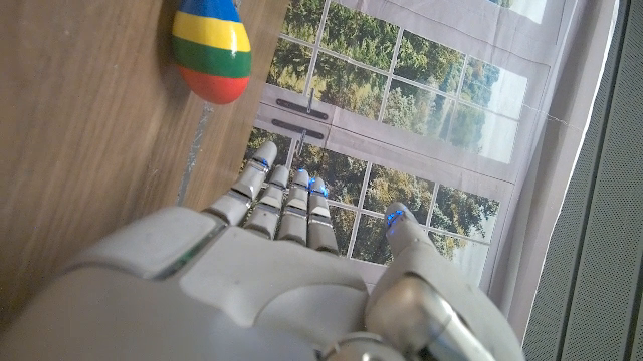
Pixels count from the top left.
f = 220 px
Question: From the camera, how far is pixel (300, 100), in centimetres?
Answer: 54.5

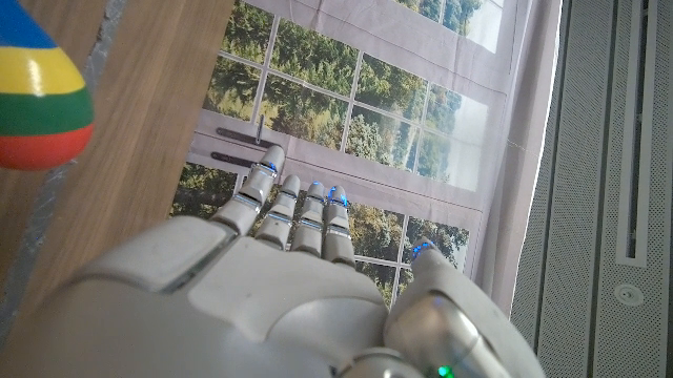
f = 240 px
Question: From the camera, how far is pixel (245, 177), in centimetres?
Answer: 47.9

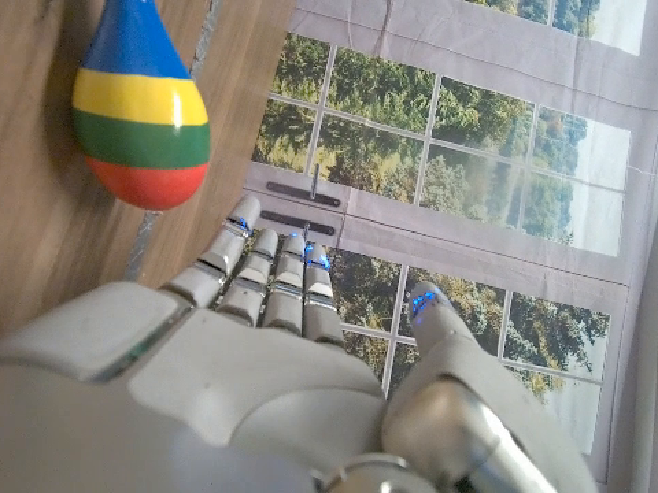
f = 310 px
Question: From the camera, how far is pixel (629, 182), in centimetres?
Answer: 59.7

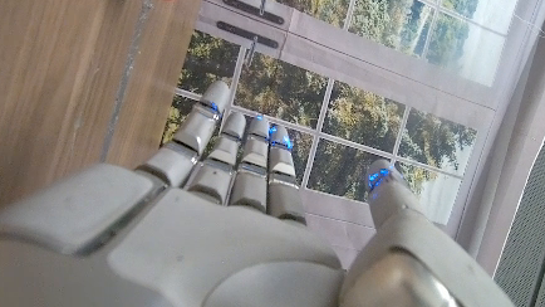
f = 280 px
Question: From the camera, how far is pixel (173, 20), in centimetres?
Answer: 40.7

